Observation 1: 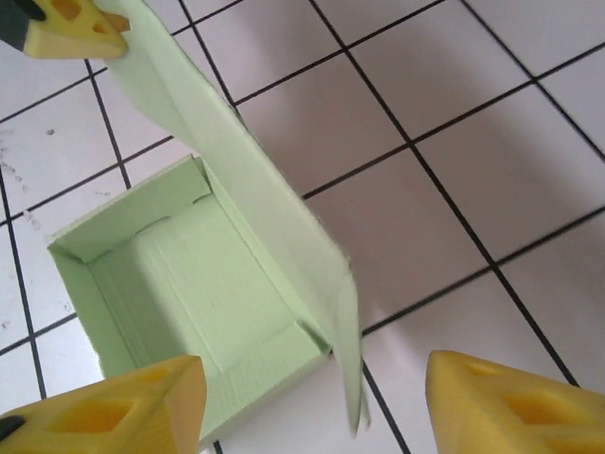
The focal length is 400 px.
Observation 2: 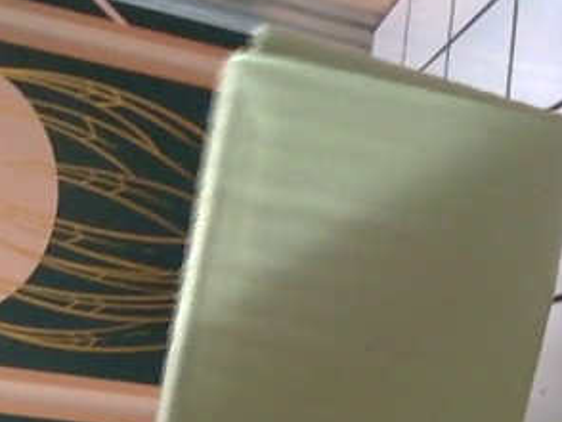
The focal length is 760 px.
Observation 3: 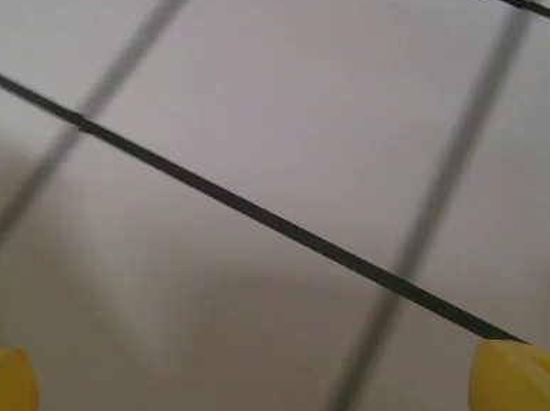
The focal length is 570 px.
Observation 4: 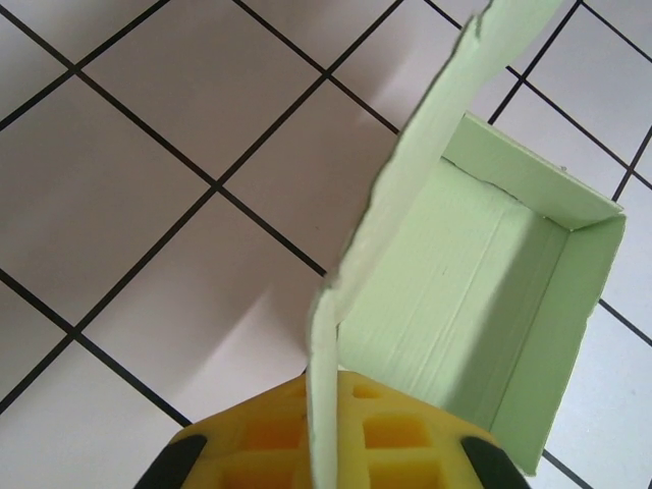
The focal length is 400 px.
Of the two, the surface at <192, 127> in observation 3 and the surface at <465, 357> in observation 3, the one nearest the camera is the surface at <465, 357> in observation 3.
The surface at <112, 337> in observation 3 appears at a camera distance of 0.141 meters.
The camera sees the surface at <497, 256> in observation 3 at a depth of 0.148 meters.
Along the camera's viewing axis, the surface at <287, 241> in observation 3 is 0.149 meters out.
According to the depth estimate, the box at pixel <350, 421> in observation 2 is 0.082 meters from the camera.
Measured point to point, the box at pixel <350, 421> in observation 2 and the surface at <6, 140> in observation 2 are 0.731 meters apart.
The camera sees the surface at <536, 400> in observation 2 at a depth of 0.343 meters.
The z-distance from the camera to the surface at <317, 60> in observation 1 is 0.315 meters.
